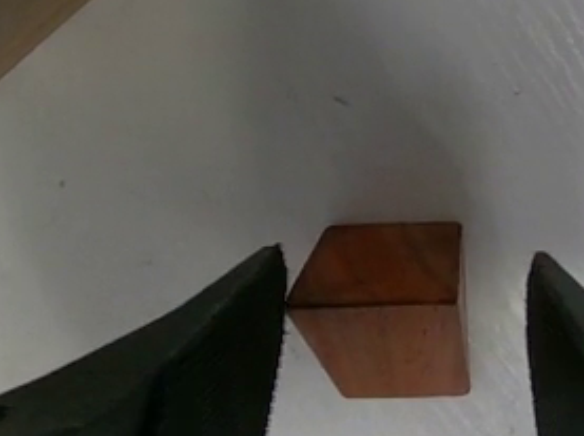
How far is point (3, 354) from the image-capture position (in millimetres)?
207

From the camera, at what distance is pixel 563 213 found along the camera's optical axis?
167 millimetres

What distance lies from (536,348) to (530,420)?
6.8 cm

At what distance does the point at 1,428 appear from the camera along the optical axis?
8.0cm

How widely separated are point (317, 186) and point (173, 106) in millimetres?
34

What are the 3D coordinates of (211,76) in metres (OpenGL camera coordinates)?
(-0.016, 0.029, -0.175)

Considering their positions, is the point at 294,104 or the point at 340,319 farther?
the point at 294,104

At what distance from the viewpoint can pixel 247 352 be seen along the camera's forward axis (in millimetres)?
127

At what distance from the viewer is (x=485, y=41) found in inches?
6.29

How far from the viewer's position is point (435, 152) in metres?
0.17

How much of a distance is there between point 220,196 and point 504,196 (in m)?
0.06

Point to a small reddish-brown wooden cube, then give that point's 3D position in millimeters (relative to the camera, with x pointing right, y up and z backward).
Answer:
(384, 308), at (15, -15, -136)

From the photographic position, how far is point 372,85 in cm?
16.8

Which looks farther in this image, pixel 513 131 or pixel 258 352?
pixel 513 131

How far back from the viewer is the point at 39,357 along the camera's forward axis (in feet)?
0.67

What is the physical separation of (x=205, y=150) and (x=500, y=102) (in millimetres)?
63

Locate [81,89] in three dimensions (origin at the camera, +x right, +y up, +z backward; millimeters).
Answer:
(-43, 27, -182)

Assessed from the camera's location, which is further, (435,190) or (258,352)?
(435,190)
